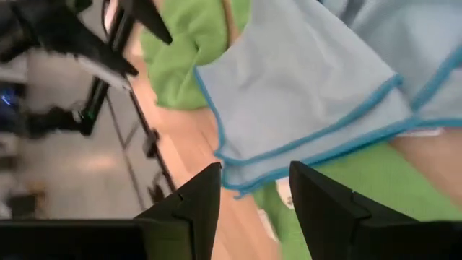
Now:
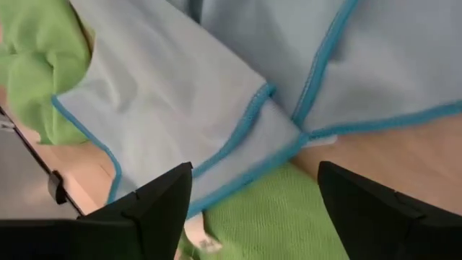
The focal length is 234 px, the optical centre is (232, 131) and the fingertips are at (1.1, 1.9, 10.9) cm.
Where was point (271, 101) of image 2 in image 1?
[397, 89]
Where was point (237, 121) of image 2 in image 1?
[362, 100]
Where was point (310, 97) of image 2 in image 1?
[431, 89]
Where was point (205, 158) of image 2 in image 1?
[310, 132]
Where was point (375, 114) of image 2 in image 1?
out of view
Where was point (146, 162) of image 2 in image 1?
[250, 131]
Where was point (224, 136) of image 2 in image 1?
[343, 112]
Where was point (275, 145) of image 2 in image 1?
[389, 121]
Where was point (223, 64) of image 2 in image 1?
[360, 59]
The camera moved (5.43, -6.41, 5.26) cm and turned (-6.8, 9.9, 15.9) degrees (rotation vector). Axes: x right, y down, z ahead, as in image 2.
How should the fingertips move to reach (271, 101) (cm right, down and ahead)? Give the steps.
Match in image 1: (397, 89)
Lens distortion: small
Without the rotation = (397, 89) rotated by (6.8, -9.9, -15.9) degrees = (328, 29)
Shift in y = 29 − 101 = -72 px
Pixels from centre = 29 − 131 = -102 px
Depth = (focal length × move down − pixels from centre × move ahead) ÷ shift = (234 × (-6.41) − (-102) × 5.26) ÷ (-72) = (-1499.94 − (-536.52)) ÷ (-72) = -963.42 ÷ (-72) = 13.4 cm
Right of the camera = (x − centre x) × depth ÷ focal length = (271 − 232) × 13.4 ÷ 234 = 2.2 cm
Down from the camera = (y − centre y) × depth ÷ focal length = (101 − 131) × 13.4 ÷ 234 = -1.7 cm
Offset = (right, down, depth) − fingertips = (2.2, -1.7, 13.4) − (1.1, 1.9, 10.9) = (1.1, -3.6, 2.5) cm
Is that point where the fingertips would close? no
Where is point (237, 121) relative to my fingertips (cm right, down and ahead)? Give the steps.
Match in image 1: (362, 100)
Lens distortion: small
Without the rotation = (362, 100) rotated by (6.8, -9.9, -15.9) degrees = (301, 47)
Shift in y = 47 − 121 = -74 px
Pixels from centre = 47 − 131 = -84 px
Depth = (focal length × move down − pixels from centre × move ahead) ÷ shift = (234 × (-6.41) − (-84) × 5.26) ÷ (-74) = (-1499.94 − (-441.84)) ÷ (-74) = -1058.1 ÷ (-74) = 14.3 cm
Right of the camera = (x − centre x) × depth ÷ focal length = (237 − 232) × 14.3 ÷ 234 = 0.3 cm
Down from the camera = (y − centre y) × depth ÷ focal length = (121 − 131) × 14.3 ÷ 234 = -0.6 cm
Offset = (right, down, depth) − fingertips = (0.3, -0.6, 14.3) − (1.1, 1.9, 10.9) = (-0.8, -2.5, 3.4) cm
Is that point where the fingertips would close? no
